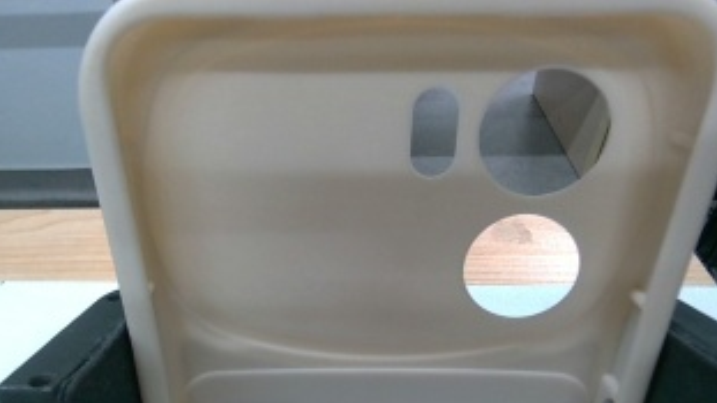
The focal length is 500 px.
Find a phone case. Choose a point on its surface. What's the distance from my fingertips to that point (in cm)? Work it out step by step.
Where the fingertips would meet: at (372, 302), depth ≈ 11.2 cm
Phone case: at (411, 300), depth ≈ 7.3 cm
Ahead = object depth − fingertip depth = 7.3 − 11.2 = -3.9 cm
Right of the fingertips ≈ 0.3 cm
Down from the fingertips ≈ -0.3 cm
Straight-line distance = √(ahead² + right² + down²) = √((-3.9)² + 0.3² + (-0.3)²) = 3.9 cm
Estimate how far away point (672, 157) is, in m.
0.062
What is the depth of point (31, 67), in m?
1.228
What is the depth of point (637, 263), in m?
0.070
